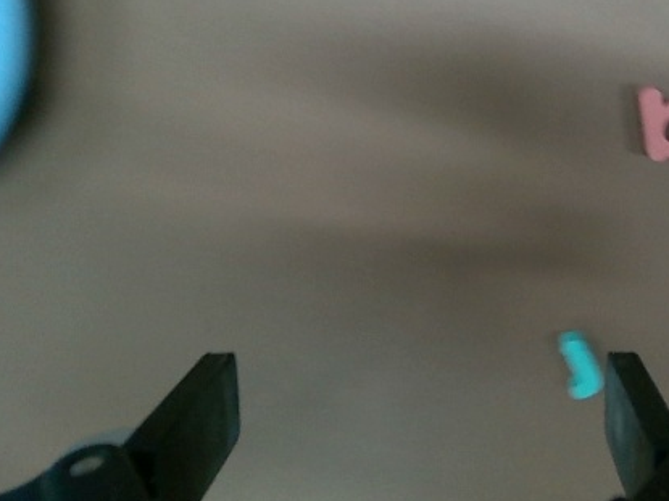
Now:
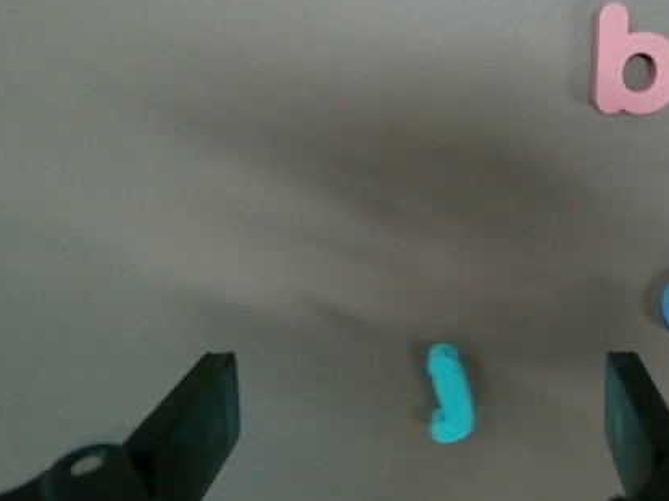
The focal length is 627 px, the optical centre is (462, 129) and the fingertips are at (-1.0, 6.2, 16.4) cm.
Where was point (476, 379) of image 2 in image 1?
[596, 352]
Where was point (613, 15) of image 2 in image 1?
[650, 95]
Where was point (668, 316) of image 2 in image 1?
out of view
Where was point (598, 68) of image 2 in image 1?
[645, 131]
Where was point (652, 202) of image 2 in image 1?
out of view
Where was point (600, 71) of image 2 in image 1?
[646, 133]
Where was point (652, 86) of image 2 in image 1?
out of view
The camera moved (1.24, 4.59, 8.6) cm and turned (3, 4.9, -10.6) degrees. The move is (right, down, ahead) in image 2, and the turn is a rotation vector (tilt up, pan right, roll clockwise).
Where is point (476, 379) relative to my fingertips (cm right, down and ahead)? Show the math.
Match in image 1: (596, 352)
Lens distortion: small
Without the rotation = (596, 352) rotated by (-3, -4.9, 10.6) degrees = (497, 403)
Shift in y = 403 − 379 = 24 px
Pixels from centre = 403 − 129 = 274 px
Depth = (focal length × move down − pixels from centre × move ahead) ÷ shift = (627 × 4.59 − 274 × 8.6) ÷ 24 = (2877.93 − 2356.4) ÷ 24 = 521.53 ÷ 24 = 21.7 cm
Right of the camera = (x − centre x) × depth ÷ focal length = (476 − 462) × 21.7 ÷ 627 = 0.5 cm
Down from the camera = (y − centre y) × depth ÷ focal length = (379 − 129) × 21.7 ÷ 627 = 8.7 cm
Offset = (right, down, depth) − fingertips = (0.5, 8.7, 21.7) − (-1.0, 6.2, 16.4) = (1.5, 2.5, 5.3) cm
Would the fingertips close on that exact spot? no
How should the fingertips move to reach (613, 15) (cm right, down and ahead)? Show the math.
Match in image 1: (650, 95)
Lens distortion: small
Without the rotation = (650, 95) rotated by (-3, -4.9, 10.6) degrees = (593, 158)
Shift in y = 158 − 15 = 143 px
Pixels from centre = 158 − 129 = 29 px
Depth = (focal length × move down − pixels from centre × move ahead) ÷ shift = (627 × 4.59 − 29 × 8.6) ÷ 143 = (2877.93 − 249.4) ÷ 143 = 2628.53 ÷ 143 = 18.4 cm
Right of the camera = (x − centre x) × depth ÷ focal length = (613 − 462) × 18.4 ÷ 627 = 4.4 cm
Down from the camera = (y − centre y) × depth ÷ focal length = (15 − 129) × 18.4 ÷ 627 = -3.3 cm
Offset = (right, down, depth) − fingertips = (4.4, -3.3, 18.4) − (-1.0, 6.2, 16.4) = (5.4, -9.5, 2.0) cm
Would the fingertips close on that exact spot? no
